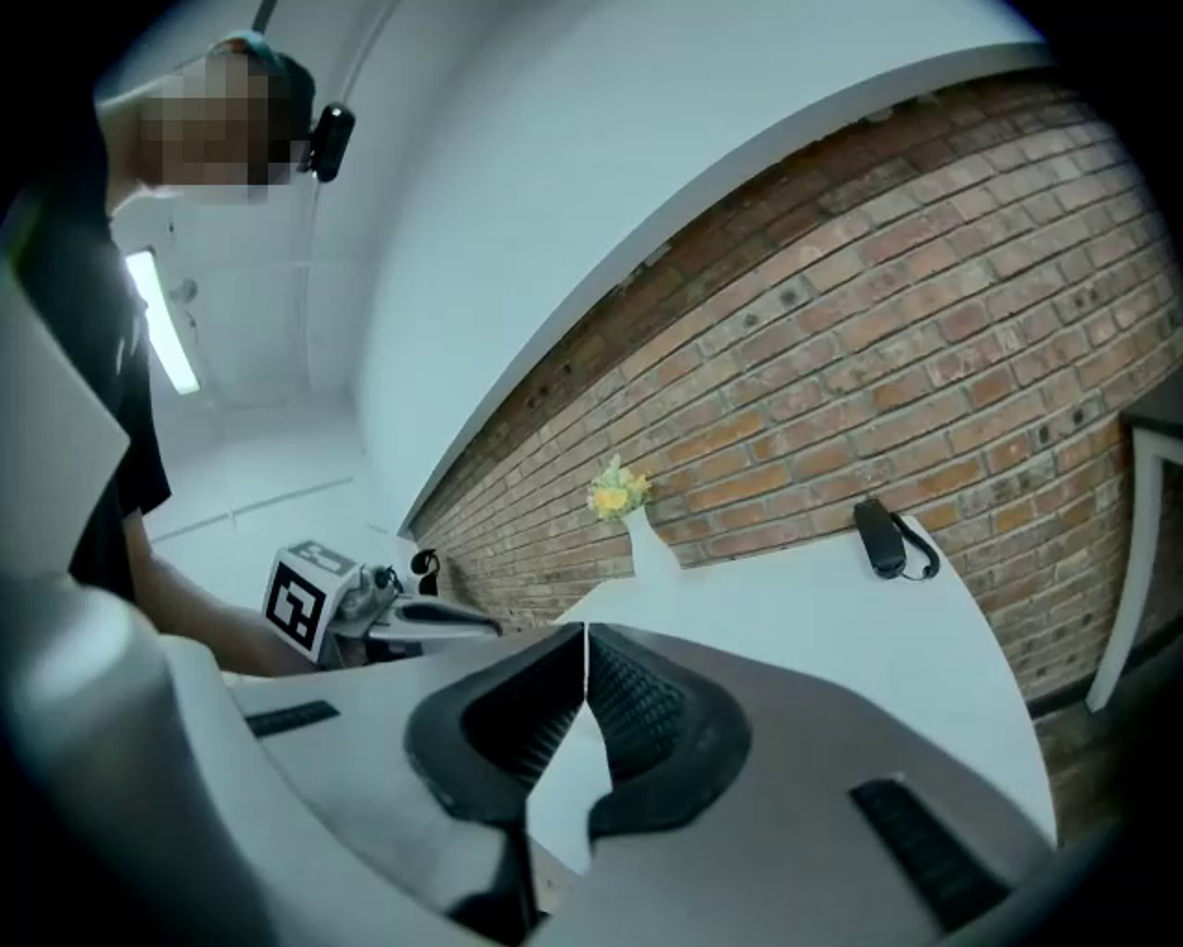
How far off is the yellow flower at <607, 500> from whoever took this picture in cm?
53.8

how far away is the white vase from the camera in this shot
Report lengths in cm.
58.2

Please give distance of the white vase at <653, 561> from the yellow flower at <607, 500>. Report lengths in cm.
17.6

